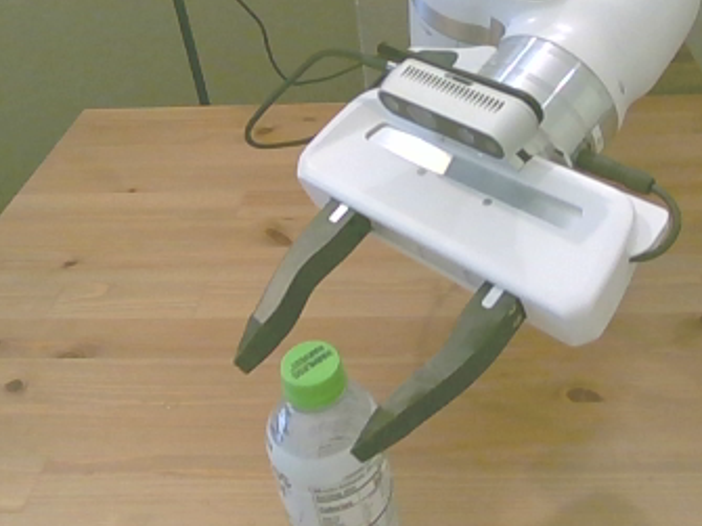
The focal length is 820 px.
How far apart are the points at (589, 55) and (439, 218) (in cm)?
12.1
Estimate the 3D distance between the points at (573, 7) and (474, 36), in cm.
6.9
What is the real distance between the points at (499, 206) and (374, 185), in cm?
7.3
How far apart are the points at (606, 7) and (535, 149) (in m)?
0.092
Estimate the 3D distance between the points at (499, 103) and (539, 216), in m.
0.064
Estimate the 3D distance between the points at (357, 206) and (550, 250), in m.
0.114
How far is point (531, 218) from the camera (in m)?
0.400
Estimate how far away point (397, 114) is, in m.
0.469
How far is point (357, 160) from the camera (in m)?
0.456
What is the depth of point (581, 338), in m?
0.377
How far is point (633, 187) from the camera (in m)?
0.413
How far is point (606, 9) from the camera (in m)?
0.452
